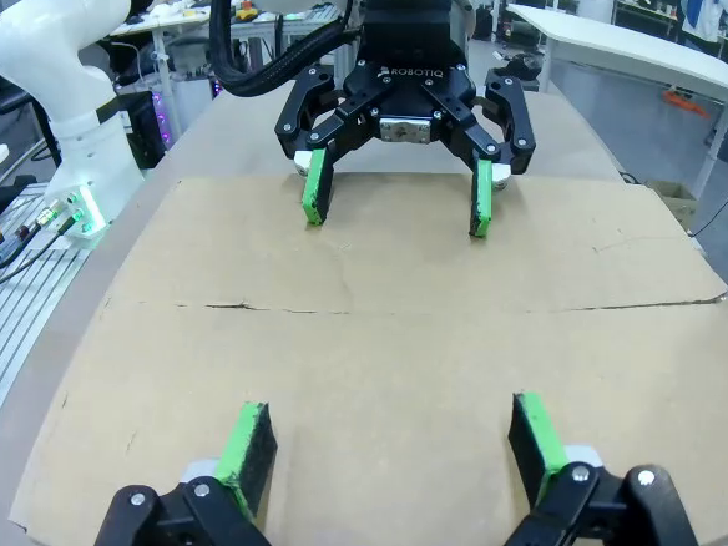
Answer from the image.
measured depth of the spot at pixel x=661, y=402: 0.14 metres
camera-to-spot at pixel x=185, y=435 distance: 0.14 metres
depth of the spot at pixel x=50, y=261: 0.61 metres
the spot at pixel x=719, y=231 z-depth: 1.81 metres
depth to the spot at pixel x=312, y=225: 0.25 metres
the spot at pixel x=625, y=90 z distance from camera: 3.39 metres
